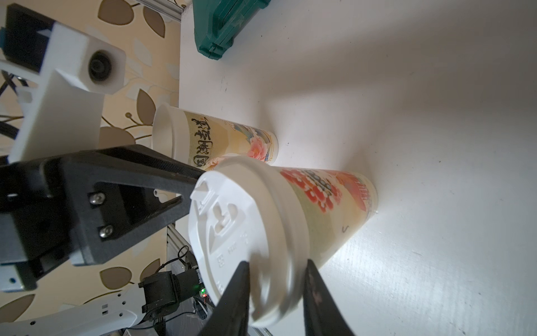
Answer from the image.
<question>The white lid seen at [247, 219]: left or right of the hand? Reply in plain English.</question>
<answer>To bring the tool in line with the white lid seen at [247, 219], nudge it left.</answer>
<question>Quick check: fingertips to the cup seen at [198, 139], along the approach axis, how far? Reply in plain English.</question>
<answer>The along-axis distance from the fingertips to the cup seen at [198, 139] works out to 143mm.</answer>
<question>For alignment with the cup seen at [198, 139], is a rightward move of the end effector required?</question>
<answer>No</answer>
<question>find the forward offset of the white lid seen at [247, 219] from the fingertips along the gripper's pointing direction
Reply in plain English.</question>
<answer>The white lid seen at [247, 219] lies ahead of the gripper tips, along the gripper axis, by 8mm.</answer>
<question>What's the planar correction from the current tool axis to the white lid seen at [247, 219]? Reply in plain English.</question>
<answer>The sideways and vertical offset from the gripper's axis to the white lid seen at [247, 219] is 13mm left and 24mm up.</answer>
